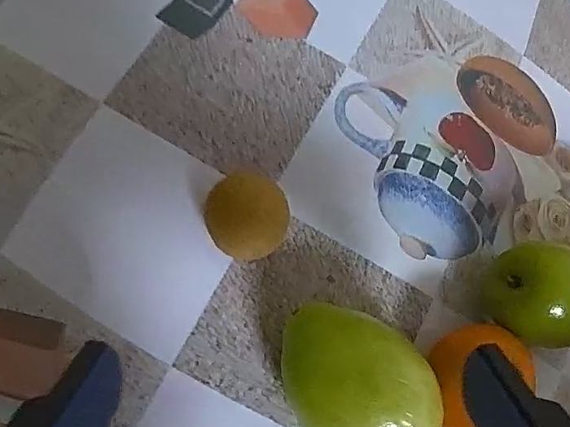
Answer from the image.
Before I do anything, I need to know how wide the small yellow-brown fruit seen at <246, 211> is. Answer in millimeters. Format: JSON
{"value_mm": 24}

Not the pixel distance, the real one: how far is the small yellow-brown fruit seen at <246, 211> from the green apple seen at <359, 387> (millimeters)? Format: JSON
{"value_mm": 57}

